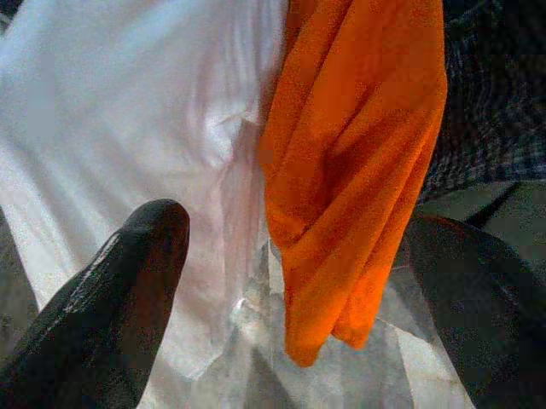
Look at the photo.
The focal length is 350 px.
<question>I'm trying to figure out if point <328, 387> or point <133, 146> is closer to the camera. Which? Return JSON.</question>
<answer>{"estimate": "point <133, 146>"}</answer>
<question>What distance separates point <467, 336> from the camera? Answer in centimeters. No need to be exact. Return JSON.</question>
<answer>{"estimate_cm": 7}</answer>
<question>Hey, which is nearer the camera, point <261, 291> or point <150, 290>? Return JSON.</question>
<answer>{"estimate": "point <150, 290>"}</answer>
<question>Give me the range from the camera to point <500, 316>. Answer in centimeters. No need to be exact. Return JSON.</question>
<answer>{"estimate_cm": 7}</answer>
